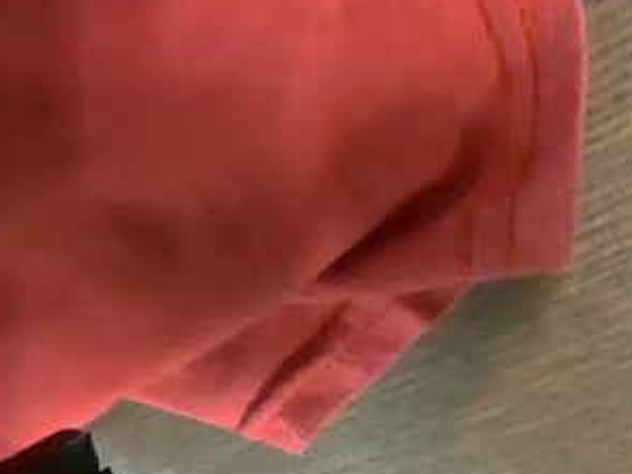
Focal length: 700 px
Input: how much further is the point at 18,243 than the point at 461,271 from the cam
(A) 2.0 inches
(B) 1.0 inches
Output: B
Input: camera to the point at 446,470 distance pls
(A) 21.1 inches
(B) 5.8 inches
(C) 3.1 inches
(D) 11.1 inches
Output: B
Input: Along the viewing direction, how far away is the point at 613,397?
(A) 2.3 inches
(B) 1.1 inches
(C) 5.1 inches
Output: C
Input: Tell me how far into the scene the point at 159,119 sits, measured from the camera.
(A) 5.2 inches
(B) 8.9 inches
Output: A
